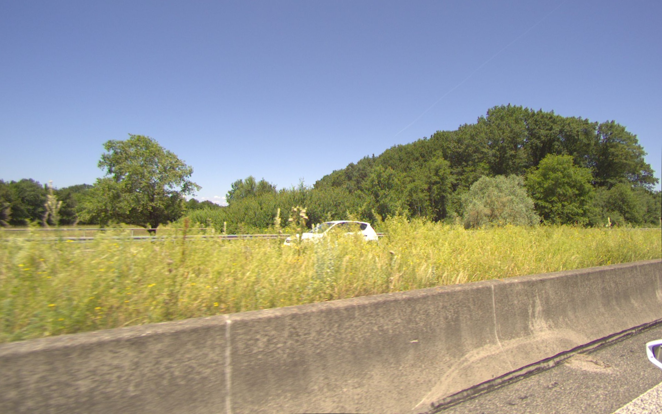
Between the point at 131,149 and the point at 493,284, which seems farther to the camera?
the point at 131,149

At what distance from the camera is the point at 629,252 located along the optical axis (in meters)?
5.82

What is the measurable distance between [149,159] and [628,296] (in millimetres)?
40990

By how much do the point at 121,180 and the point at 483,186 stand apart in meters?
52.4

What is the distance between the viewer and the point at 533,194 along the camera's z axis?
59.7 meters

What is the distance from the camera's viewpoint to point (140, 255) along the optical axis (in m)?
3.36

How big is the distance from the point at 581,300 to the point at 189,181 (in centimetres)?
4758

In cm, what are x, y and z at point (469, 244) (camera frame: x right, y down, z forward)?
(184, 45, 460)

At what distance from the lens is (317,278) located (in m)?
2.84

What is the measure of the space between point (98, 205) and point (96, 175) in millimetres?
6294

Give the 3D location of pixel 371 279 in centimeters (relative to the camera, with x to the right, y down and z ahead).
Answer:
(35, 63, 315)

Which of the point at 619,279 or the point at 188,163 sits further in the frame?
the point at 188,163

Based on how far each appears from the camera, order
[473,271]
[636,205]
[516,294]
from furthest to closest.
[636,205]
[473,271]
[516,294]

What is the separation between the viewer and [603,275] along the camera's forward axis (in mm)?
4504

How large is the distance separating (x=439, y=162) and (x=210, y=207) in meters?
53.0

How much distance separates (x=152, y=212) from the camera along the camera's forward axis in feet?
136

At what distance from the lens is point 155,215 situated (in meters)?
41.8

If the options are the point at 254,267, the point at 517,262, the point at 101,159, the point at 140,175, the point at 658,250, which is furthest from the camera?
the point at 140,175

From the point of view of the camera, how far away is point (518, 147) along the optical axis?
7577 cm

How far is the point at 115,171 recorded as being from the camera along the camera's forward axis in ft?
136

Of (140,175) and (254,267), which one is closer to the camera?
(254,267)

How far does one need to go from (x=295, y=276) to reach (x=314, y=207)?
35675 millimetres

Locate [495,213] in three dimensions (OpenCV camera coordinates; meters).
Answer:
(22.63, 0.53, 47.42)
